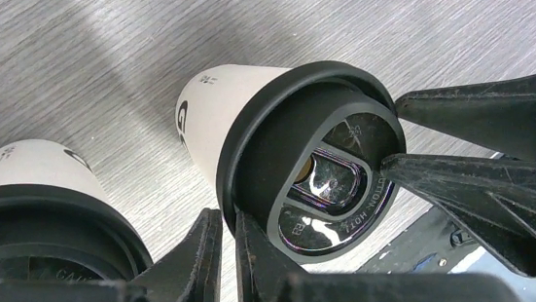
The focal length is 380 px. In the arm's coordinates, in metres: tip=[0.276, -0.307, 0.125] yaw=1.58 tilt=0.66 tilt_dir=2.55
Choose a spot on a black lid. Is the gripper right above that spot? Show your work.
Black lid: at (9, 231)
Where the gripper would land: (158, 145)
Offset right in the picture: about -0.072 m
Offset up in the picture: about 0.013 m (as if seen from straight overhead; perspective puts the point's pixel below the landing spot)
Picture right, in the arm's axes = (cos(yaw), sin(yaw)) = (cos(1.58), sin(1.58)) = (-0.009, 1.000)
Picture up, in the arm's axes = (-sin(yaw), cos(yaw)) = (-1.000, -0.009)
Move = offset right * picture right + offset up * picture up = -0.072 * (-0.009, 1.000) + 0.013 * (-1.000, -0.009) = (-0.012, -0.072) m
Target = tip + move = (0.276, -0.307) + (-0.012, -0.072) = (0.264, -0.379) m
Distance to move = sqrt((-0.012)^2 + (-0.072)^2) = 0.073 m
Lined up (within 0.02 m)? 0.073 >= 0.02, so no
